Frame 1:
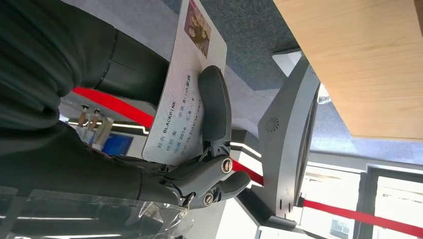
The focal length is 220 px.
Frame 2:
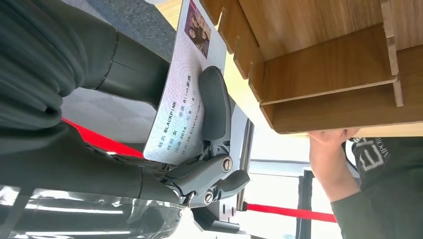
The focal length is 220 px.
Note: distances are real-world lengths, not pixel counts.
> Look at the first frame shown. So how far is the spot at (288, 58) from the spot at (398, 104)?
1.23 m
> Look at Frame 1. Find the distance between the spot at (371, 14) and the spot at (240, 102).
2.19 m
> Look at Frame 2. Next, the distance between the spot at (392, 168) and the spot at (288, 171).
2.69 m
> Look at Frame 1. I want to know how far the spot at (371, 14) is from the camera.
0.21 m
